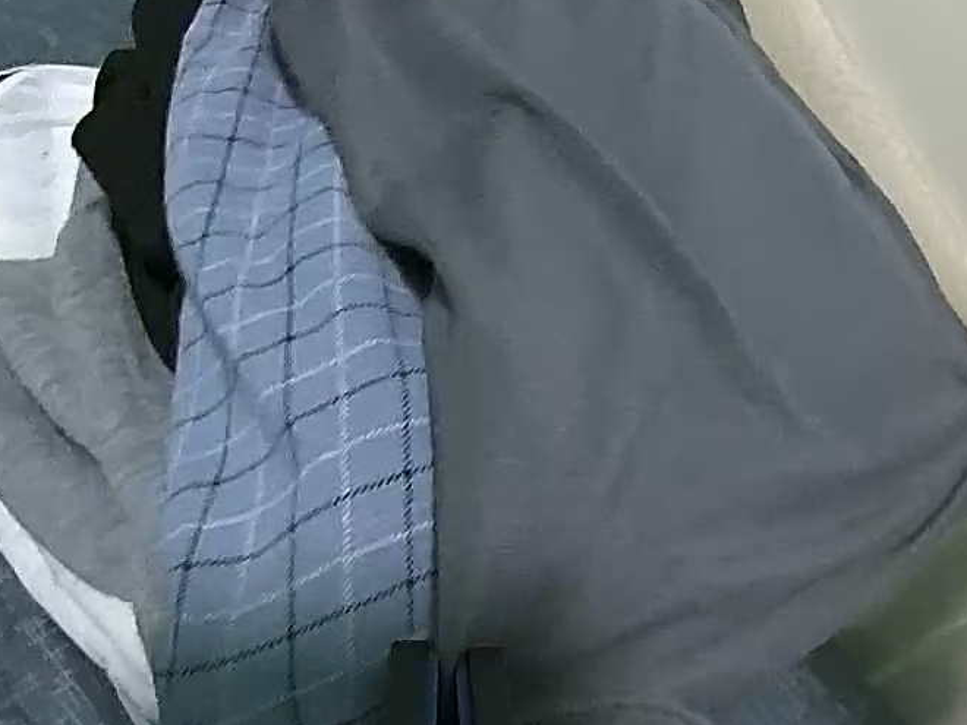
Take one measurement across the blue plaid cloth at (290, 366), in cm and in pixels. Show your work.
Actual size ≈ 3.9 cm
Endpoints: (178, 364), (426, 370)
Size in the image = √((426 - 178)² + (370 - 364)²) = 248 px
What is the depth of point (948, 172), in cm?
40.7
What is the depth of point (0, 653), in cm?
32.1
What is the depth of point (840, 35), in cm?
41.3
